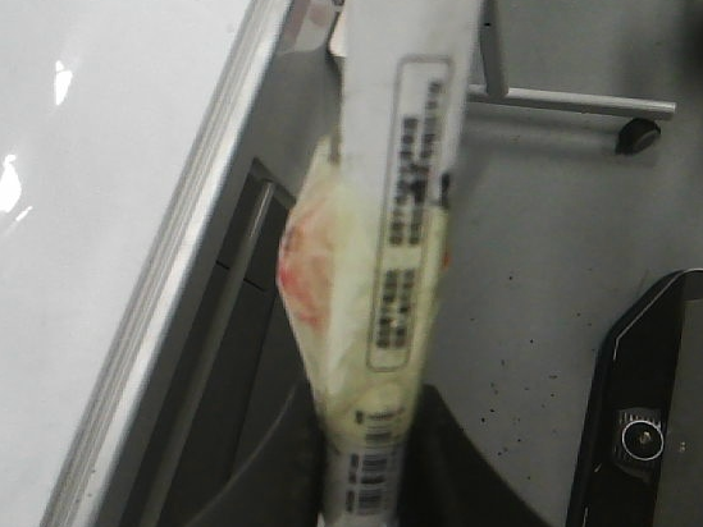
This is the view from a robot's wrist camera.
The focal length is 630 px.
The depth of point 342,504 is 10 centimetres.
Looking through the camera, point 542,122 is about 112 centimetres away.
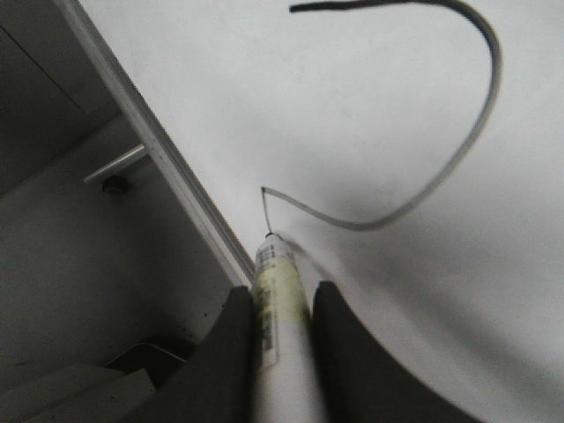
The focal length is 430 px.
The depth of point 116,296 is 117 centimetres.
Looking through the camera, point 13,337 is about 115 centimetres away.
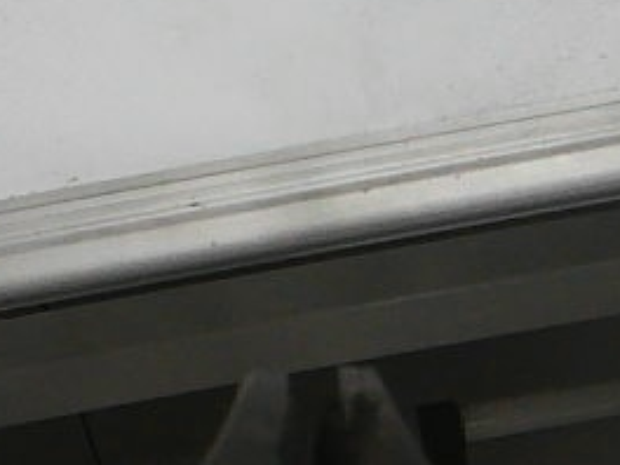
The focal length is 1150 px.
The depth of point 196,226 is 22 centimetres.
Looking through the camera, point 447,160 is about 22 centimetres away.
